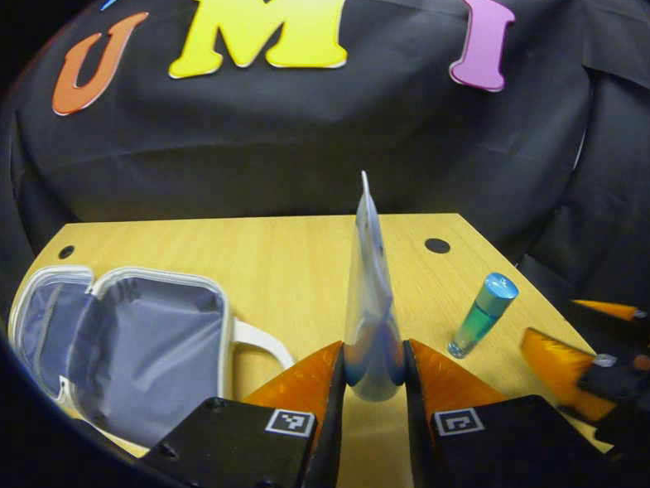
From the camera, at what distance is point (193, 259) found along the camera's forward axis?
43.8 cm

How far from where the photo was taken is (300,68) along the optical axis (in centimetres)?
37.4

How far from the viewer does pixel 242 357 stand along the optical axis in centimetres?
27.8

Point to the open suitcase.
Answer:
[127,344]

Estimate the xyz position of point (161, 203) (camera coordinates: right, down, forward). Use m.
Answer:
(-0.383, -0.095, 0.514)

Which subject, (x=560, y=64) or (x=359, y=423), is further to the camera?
(x=560, y=64)

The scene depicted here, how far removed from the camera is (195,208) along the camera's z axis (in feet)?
1.752

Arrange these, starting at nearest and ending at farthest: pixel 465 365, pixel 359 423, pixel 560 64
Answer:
pixel 359 423 < pixel 465 365 < pixel 560 64

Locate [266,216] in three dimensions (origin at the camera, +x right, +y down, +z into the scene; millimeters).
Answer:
(-130, -66, 565)

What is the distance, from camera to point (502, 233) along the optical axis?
25.01 inches

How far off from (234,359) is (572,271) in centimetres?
81.9

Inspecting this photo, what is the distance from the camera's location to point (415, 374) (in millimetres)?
98

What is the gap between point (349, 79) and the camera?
39.1 centimetres

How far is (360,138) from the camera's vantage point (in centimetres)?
46.7

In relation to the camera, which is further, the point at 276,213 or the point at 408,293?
the point at 276,213

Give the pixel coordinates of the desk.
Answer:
[283, 261]

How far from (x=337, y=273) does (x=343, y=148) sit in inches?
10.63

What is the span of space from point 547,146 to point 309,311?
0.701m

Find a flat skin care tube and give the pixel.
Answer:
(370, 293)

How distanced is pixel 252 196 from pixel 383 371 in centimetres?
49.5
